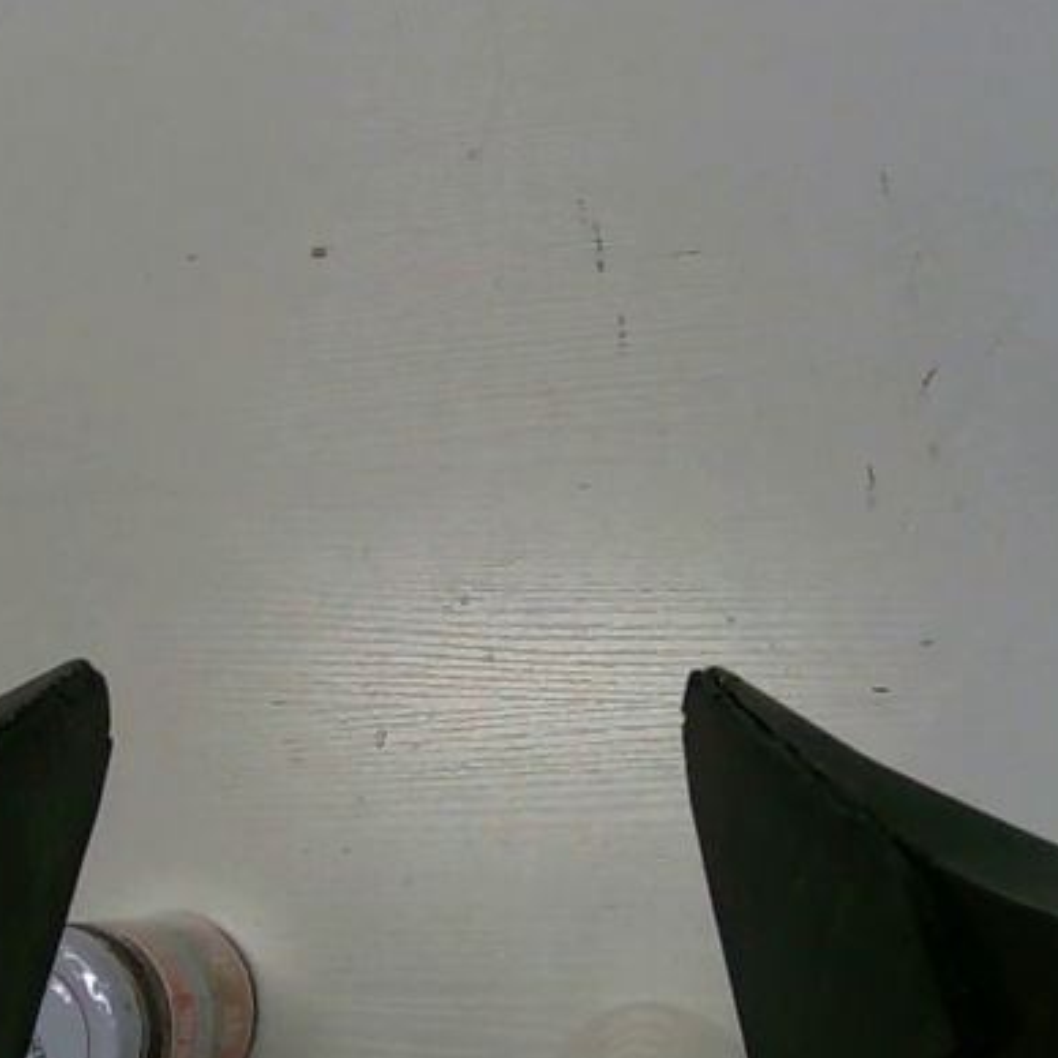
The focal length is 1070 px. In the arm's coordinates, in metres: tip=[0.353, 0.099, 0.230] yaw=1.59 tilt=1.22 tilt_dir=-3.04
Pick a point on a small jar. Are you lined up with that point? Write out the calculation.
Small jar: pixel (145, 1026)
Where the gripper would land, going straight down: (565, 828)
Offset right in the image ≈ -0.104 m
Offset up in the image ≈ -0.057 m
Image right, in the arm's axes = (cos(yaw), sin(yaw)) = (cos(1.59), sin(1.59)) = (-0.019, 1.000)
Image up, in the arm's axes = (-sin(yaw), cos(yaw)) = (-1.000, -0.019)
Move = offset right * image right + offset up * image up = -0.104 * (-0.019, 1.000) + (-0.057) * (-1.000, -0.019) = (0.059, -0.103) m
Target = tip + move = (0.353, 0.099) + (0.059, -0.103) = (0.412, -0.004) m
Distance to move = sqrt(0.059^2 + (-0.103)^2) = 0.119 m
Lined up (within 0.02 m)? 0.119 >= 0.02, so no
